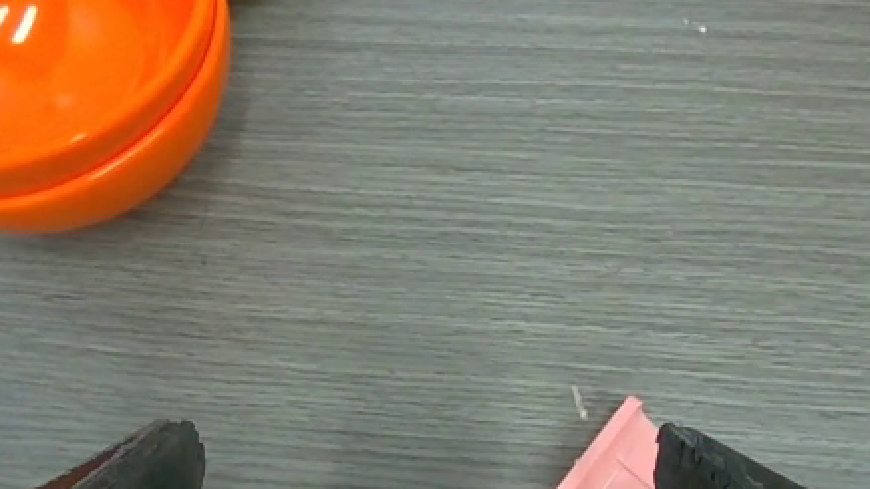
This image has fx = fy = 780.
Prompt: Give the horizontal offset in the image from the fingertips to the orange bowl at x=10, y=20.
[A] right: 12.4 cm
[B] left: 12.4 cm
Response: B

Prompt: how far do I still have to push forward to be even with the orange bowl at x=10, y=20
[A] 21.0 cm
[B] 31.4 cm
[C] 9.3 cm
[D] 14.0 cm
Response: D

